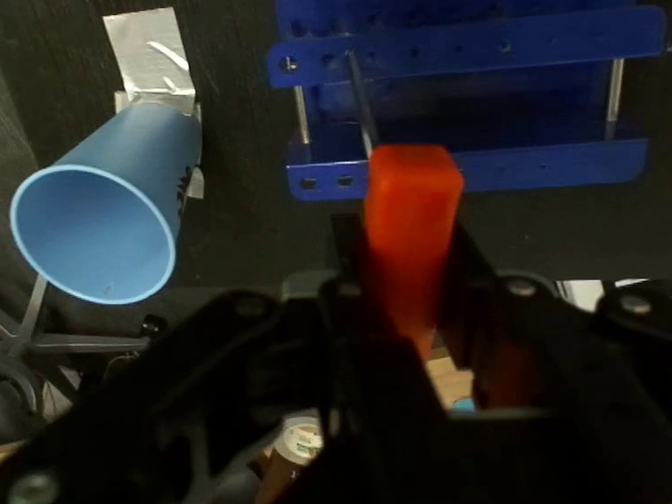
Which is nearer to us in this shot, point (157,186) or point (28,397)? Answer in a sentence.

Between point (28,397) and point (157,186), the nearer to the camera turns out to be point (157,186).

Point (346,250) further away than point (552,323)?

yes

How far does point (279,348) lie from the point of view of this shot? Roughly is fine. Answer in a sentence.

Point (279,348) has a depth from the camera of 0.12 m.

